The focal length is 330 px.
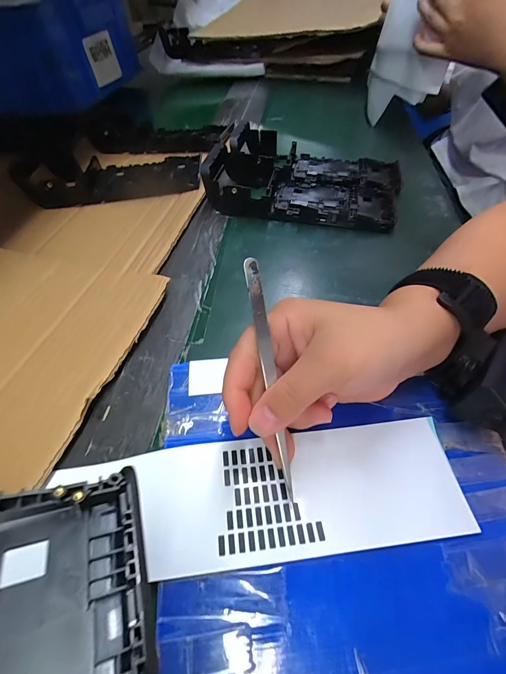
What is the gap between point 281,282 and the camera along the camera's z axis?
0.313 meters

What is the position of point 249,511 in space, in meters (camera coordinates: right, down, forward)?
(-0.002, 0.094, 0.180)

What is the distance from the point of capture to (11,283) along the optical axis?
1.064 feet

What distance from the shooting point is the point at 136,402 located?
23.4 cm

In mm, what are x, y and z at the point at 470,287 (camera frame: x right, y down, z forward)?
(129, -30, 198)

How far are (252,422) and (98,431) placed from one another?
11.7cm

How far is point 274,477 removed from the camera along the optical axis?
0.191 meters

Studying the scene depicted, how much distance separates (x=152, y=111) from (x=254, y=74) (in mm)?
253

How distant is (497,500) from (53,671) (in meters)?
0.211

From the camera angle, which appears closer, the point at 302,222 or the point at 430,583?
the point at 430,583

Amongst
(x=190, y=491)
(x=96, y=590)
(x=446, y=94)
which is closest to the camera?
(x=96, y=590)

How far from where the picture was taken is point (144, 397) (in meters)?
0.237

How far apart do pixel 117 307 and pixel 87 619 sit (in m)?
0.229

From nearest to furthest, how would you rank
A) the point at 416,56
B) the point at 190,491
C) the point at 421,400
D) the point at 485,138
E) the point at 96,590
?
1. the point at 96,590
2. the point at 190,491
3. the point at 421,400
4. the point at 416,56
5. the point at 485,138

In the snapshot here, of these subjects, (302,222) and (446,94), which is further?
(446,94)

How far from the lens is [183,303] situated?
29.6 cm

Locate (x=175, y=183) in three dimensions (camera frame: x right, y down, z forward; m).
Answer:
(-0.097, -0.192, 0.414)

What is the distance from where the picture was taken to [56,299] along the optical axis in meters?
0.303

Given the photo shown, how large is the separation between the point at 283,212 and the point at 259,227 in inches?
1.22

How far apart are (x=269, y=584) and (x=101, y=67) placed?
905 millimetres

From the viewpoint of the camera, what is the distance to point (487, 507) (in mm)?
182

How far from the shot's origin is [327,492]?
0.616 ft

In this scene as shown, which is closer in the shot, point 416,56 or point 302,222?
point 302,222
